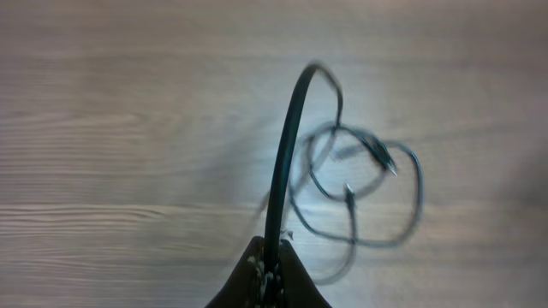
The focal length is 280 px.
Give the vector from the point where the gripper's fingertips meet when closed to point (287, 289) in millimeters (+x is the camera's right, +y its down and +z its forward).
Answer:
(4, -4, -34)

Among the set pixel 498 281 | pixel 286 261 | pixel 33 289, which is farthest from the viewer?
pixel 498 281

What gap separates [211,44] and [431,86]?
0.327 metres

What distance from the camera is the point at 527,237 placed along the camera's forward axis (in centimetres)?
39.4

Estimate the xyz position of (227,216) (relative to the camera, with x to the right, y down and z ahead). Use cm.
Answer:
(-6.4, 8.3, 37.3)

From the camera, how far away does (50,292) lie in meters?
0.351

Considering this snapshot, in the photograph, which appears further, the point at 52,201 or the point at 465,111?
the point at 465,111

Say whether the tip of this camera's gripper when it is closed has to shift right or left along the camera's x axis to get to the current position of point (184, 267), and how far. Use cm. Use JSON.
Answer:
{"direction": "left", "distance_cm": 11.8}

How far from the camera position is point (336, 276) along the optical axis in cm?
37.4

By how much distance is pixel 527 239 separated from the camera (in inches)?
15.51

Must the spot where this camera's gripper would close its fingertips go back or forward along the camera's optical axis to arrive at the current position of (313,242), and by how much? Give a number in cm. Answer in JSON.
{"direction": "forward", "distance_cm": 28.1}

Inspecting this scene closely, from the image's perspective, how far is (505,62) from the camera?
0.418m

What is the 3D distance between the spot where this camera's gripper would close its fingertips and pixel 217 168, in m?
0.294

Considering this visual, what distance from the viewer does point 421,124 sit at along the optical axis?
401mm

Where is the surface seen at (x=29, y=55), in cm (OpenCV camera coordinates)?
(-33.7, -13.7, 37.8)

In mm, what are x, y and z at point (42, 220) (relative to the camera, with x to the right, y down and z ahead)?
(-303, 86, 359)

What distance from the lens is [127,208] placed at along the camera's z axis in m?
0.366

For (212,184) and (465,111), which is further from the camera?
(465,111)

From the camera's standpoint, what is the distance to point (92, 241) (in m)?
0.360

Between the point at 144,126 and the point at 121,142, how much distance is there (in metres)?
0.037

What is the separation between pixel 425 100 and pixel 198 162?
0.339m

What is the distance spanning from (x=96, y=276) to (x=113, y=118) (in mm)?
209

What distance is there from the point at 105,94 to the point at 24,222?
196 millimetres

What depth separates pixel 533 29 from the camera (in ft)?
1.396

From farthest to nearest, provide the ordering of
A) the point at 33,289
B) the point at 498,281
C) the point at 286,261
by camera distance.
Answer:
the point at 498,281
the point at 33,289
the point at 286,261

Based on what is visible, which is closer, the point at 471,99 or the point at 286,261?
the point at 286,261

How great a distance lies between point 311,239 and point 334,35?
29.3 centimetres
